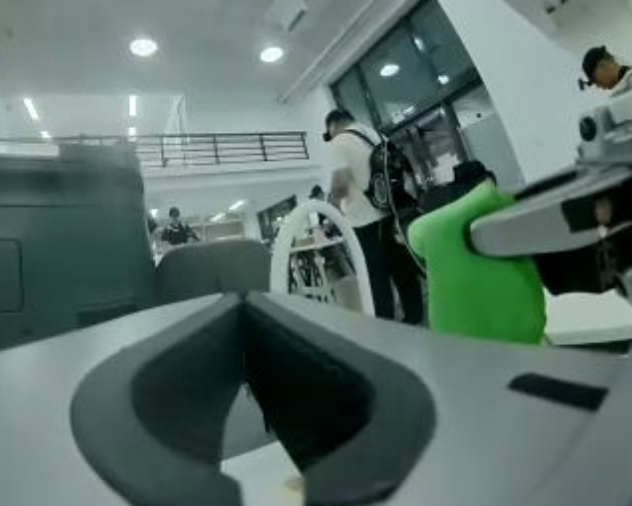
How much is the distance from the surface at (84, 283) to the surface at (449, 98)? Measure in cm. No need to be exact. 575 centimetres
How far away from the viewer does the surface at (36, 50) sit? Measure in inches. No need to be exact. 112 inches
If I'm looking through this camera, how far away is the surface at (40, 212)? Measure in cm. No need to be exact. 39 centimetres
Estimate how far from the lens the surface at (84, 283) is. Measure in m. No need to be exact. 0.45 metres
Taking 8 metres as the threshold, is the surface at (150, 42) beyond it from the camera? No
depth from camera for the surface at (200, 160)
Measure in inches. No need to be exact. 224 inches
